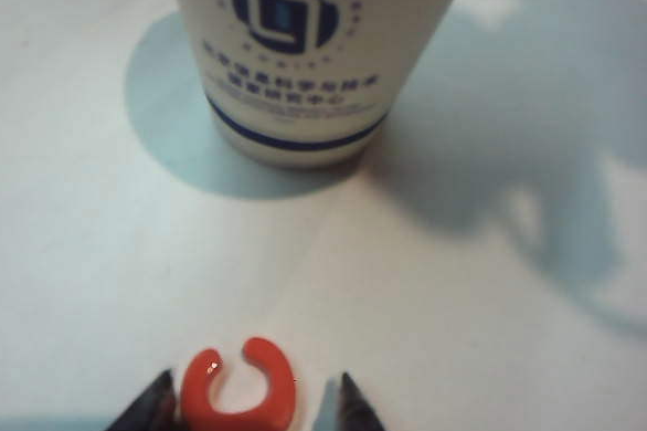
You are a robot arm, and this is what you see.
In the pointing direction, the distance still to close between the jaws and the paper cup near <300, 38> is 24 mm.
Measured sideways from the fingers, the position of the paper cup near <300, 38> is 9 mm right.
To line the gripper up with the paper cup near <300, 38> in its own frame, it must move 61 mm up.
